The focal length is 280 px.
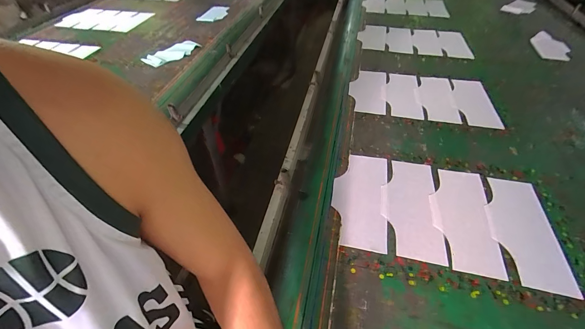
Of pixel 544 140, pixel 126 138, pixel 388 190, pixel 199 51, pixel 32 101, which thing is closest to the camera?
pixel 32 101

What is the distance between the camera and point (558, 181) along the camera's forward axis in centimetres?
75.5

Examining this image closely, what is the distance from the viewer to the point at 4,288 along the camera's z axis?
6.03 inches

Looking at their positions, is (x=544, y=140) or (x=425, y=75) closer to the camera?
(x=544, y=140)

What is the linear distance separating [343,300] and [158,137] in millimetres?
458

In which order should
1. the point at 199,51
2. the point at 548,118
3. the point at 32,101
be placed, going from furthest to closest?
the point at 199,51, the point at 548,118, the point at 32,101

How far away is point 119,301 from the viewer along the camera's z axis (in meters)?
0.215

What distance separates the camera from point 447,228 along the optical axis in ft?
2.130

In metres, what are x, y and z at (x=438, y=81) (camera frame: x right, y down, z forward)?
(0.585, -0.331, 1.123)

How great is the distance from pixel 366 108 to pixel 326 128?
197 mm

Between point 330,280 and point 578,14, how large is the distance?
2.248 metres

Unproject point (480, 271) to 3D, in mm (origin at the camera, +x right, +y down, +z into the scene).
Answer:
(386, 219, 574)

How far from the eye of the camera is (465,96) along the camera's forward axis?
1.040 metres

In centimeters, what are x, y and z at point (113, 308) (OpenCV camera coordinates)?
(-13.4, 10.8, 21.1)

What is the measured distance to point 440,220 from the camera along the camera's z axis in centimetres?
66.4

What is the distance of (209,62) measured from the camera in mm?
1264

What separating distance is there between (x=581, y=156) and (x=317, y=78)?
0.845 m

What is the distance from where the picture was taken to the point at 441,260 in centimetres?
59.1

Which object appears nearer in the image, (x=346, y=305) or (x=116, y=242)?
(x=116, y=242)

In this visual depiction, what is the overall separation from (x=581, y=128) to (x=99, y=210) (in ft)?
4.236

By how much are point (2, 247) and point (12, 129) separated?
65mm

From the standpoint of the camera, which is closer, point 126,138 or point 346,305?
point 126,138

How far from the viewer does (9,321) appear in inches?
6.31
